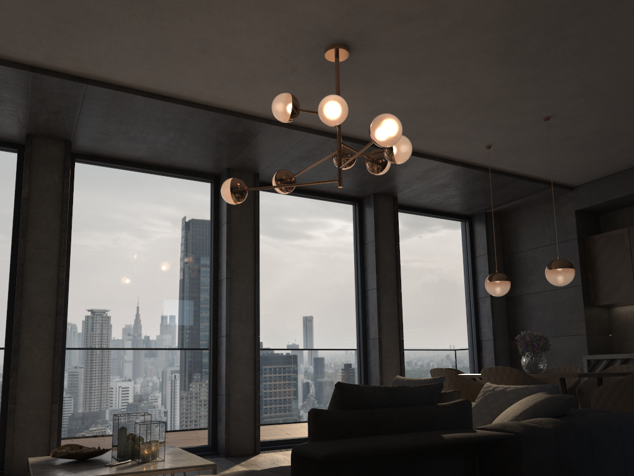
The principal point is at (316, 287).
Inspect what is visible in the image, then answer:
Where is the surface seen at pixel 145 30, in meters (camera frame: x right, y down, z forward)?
(-1.13, -1.69, 3.59)

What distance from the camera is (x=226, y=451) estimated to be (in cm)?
545

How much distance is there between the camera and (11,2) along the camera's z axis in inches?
130

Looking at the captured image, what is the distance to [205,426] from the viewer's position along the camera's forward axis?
5.69 metres

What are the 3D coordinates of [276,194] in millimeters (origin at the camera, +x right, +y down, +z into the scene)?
(-480, -1111, 6478)

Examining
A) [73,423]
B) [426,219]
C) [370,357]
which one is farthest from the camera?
[426,219]

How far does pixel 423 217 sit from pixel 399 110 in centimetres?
296

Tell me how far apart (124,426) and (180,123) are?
274 cm

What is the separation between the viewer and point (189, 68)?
13.3 feet

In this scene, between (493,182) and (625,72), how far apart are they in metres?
2.34

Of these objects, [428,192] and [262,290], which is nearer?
[262,290]

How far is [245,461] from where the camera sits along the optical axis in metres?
5.15

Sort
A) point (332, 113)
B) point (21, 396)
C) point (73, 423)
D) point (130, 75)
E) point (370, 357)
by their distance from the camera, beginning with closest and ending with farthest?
point (332, 113), point (130, 75), point (21, 396), point (73, 423), point (370, 357)

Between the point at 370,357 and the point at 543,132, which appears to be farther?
the point at 370,357

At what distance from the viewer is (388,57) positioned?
13.0ft

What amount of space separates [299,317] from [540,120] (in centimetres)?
324

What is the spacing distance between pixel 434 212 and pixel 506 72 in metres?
3.49

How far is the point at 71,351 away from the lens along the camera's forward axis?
5.17 meters

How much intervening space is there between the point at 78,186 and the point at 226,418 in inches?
107

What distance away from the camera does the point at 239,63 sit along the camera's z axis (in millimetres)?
3992

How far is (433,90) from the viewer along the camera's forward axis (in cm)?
443

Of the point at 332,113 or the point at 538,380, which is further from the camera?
the point at 538,380

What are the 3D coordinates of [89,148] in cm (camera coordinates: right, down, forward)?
(-221, -136, 531)
